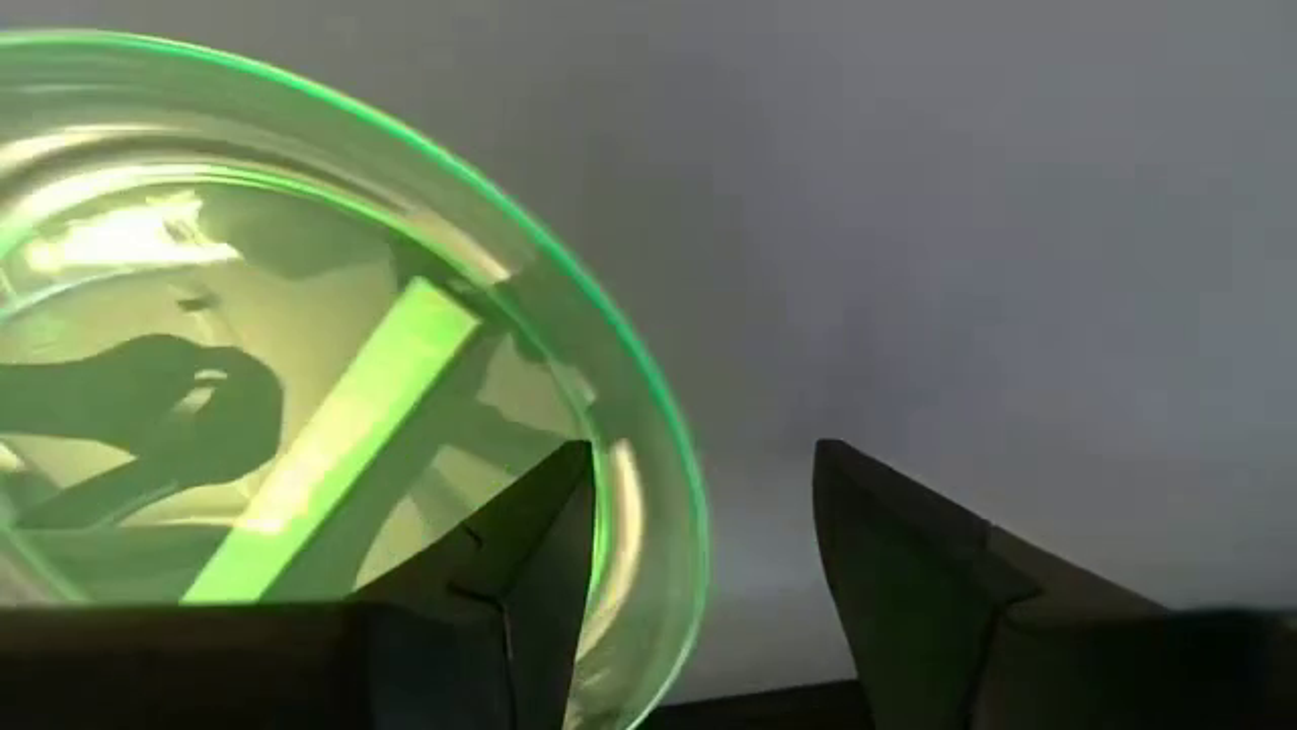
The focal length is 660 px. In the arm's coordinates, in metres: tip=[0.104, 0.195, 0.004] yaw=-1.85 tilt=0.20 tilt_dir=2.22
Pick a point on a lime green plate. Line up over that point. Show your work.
Lime green plate: pixel (304, 345)
Where the gripper would land: (713, 443)
Offset right in the image ≈ -0.071 m
Offset up in the image ≈ 0.016 m
Image right, in the arm's axes = (cos(yaw), sin(yaw)) = (cos(-1.85), sin(-1.85)) = (-0.276, -0.961)
Image up, in the arm's axes = (-sin(yaw), cos(yaw)) = (0.961, -0.276)
Move = offset right × image right + offset up × image up = -0.071 × (-0.276, -0.961) + 0.016 × (0.961, -0.276) = (0.035, 0.064) m
Target = tip + move = (0.104, 0.195) + (0.035, 0.064) = (0.139, 0.259) m
Length of the move = √(0.035² + 0.064²) = 0.073 m
Lined up before the move (within 0.02 m)? 0.073 ≥ 0.02, so no
